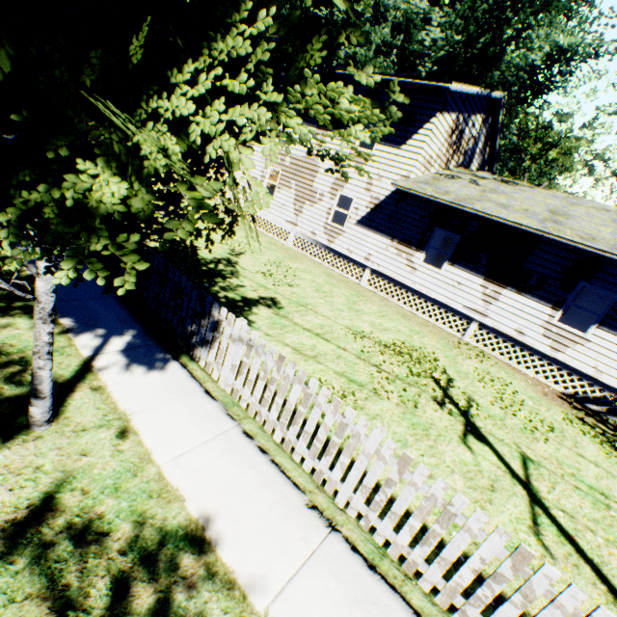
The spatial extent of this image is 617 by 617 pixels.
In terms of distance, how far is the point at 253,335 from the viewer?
4508mm

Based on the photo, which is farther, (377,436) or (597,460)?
(597,460)

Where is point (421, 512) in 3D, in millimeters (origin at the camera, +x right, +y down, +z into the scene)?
(1185, 2134, 3229)

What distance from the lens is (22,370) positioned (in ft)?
13.1

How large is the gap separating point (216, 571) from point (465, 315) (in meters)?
11.9

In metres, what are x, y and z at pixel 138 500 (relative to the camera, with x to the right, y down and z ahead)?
(-1.71, 1.93, 3.10)

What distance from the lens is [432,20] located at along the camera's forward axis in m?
26.6

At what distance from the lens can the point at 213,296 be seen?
322 inches

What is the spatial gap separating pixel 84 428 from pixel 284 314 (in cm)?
558

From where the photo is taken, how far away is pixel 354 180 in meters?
14.3

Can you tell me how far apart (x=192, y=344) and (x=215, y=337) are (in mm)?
705

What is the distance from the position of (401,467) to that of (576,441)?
24.5 feet

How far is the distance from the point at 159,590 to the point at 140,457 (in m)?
1.33

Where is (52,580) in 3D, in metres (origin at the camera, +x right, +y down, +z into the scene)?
(-1.99, 2.11, 2.39)

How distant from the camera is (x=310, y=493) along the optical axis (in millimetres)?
3826

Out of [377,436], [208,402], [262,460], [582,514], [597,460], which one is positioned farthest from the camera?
[597,460]

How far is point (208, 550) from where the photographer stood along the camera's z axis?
2918 millimetres

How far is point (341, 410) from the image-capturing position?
569 centimetres

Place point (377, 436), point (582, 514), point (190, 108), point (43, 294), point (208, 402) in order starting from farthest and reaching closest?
point (582, 514)
point (208, 402)
point (377, 436)
point (43, 294)
point (190, 108)

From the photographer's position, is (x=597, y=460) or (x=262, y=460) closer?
(x=262, y=460)

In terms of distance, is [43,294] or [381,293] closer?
[43,294]

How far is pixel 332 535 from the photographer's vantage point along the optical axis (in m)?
3.45

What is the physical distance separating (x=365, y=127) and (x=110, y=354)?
1477cm
